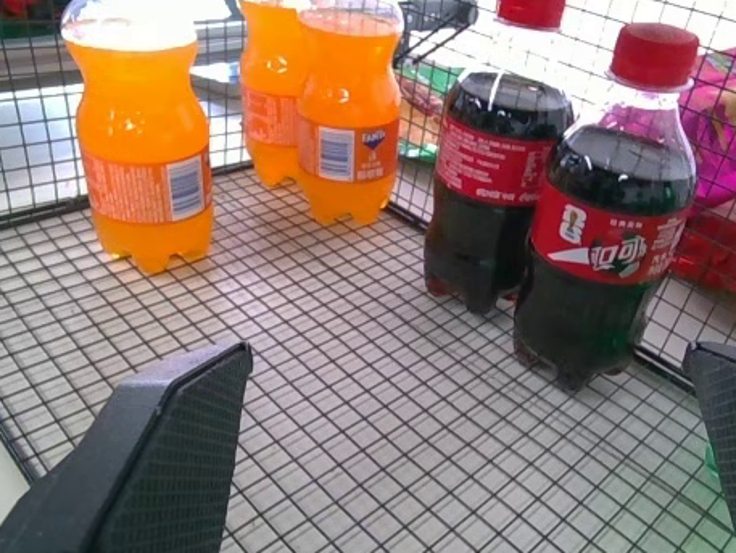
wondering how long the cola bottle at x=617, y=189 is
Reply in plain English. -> It comes to about 160 mm.
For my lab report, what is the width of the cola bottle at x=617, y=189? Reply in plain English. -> Somewhere near 59 mm.
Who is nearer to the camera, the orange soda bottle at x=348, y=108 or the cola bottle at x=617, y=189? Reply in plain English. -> The cola bottle is closest.
